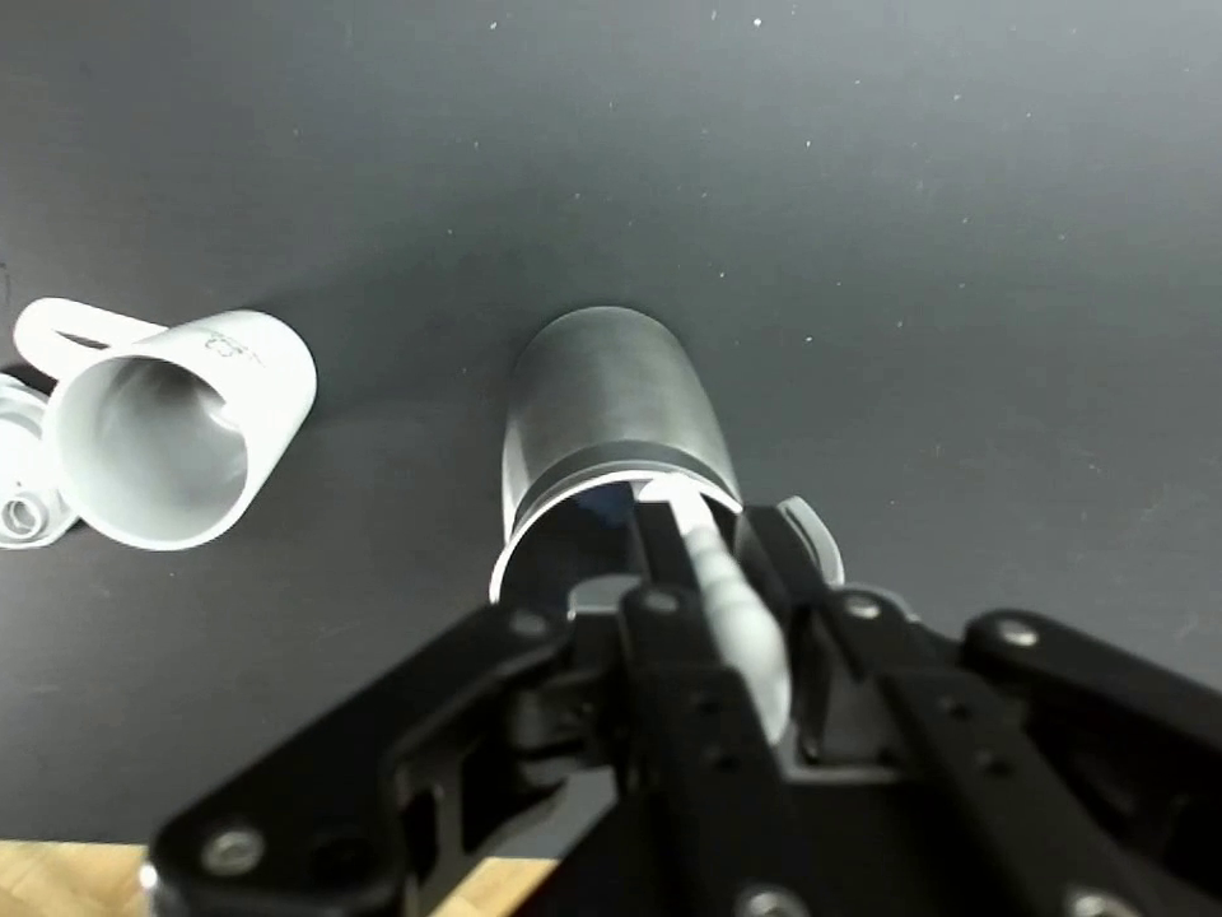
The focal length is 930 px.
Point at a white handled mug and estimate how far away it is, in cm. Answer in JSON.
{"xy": [177, 412], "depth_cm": 44.0}
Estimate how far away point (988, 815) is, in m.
0.081
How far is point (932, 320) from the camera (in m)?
0.470
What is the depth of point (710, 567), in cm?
15.0
